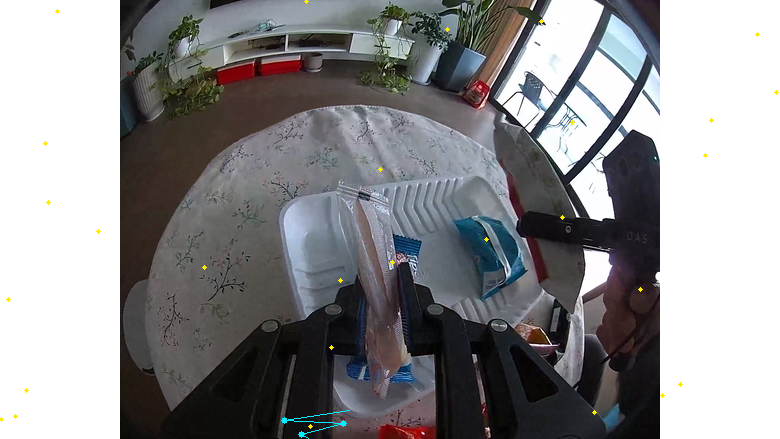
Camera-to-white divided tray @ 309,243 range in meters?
0.187 m

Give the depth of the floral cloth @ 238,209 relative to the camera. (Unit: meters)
0.195 m

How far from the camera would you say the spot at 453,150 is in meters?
0.343 m

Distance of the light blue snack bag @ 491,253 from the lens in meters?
0.211 m

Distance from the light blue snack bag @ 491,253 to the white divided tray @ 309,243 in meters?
0.194 m

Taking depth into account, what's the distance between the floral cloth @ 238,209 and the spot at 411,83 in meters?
1.974 m

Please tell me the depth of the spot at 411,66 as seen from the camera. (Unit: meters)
1.556 m

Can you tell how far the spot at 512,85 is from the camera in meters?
1.886 m

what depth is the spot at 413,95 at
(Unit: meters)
1.499 m

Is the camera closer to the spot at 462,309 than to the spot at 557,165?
yes

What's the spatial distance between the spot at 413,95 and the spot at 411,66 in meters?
0.406 m

